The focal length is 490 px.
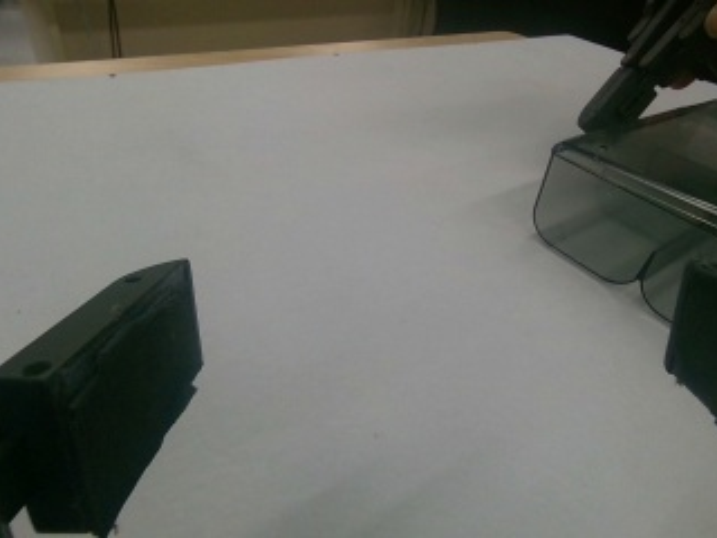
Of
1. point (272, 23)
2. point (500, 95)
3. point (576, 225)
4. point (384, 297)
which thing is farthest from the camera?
point (272, 23)

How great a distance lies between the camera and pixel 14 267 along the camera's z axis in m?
0.190

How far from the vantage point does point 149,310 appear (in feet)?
0.249

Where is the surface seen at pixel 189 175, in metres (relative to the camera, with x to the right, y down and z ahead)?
(-0.090, -0.050, 0.263)

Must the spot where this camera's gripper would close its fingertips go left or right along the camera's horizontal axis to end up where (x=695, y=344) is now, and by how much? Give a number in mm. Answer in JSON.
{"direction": "right", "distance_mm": 43}

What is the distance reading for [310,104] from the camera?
0.372 metres

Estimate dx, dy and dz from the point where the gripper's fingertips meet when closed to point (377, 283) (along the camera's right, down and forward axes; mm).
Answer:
(-7, 0, 92)

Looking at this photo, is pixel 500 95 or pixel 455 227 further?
pixel 500 95

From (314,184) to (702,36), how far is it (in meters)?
0.213

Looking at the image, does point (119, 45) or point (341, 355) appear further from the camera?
point (119, 45)

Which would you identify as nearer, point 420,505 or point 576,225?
point 420,505

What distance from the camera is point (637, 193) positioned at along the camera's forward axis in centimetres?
19.6

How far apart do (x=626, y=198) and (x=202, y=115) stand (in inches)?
10.54

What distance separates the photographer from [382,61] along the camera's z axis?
19.10 inches

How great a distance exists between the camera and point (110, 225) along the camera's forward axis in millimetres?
220

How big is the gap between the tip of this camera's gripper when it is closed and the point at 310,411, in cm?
6.1

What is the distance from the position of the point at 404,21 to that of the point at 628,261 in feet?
5.107

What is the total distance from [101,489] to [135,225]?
17.8cm

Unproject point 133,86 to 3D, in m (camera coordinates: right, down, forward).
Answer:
(-0.166, -0.135, 0.363)

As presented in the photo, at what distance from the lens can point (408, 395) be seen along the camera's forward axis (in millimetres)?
159

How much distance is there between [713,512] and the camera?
0.135 metres

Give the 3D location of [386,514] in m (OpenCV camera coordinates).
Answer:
(0.007, 0.064, 0.126)

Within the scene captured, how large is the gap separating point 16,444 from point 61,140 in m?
0.276

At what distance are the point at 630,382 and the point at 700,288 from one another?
10.8cm

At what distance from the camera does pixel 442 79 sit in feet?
1.529

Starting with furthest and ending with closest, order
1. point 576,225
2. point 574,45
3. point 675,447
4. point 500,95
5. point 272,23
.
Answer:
1. point 272,23
2. point 574,45
3. point 500,95
4. point 576,225
5. point 675,447

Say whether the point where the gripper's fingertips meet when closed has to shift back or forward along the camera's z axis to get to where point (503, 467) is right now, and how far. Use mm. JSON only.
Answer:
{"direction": "forward", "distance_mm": 29}
